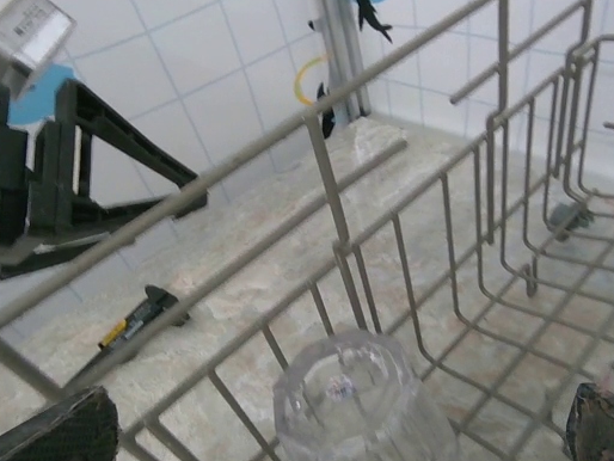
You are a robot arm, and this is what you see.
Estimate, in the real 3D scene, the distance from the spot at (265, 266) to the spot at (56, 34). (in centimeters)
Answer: My estimate is 28.8cm.
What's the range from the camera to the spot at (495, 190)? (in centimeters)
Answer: I'd estimate 47.7cm.
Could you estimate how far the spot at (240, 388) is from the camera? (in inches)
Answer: It's 14.7in away.
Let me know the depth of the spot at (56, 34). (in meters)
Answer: I'd say 0.237m.
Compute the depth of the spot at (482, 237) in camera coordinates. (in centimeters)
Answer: Approximately 31.6cm.
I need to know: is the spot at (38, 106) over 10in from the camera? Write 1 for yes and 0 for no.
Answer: 1
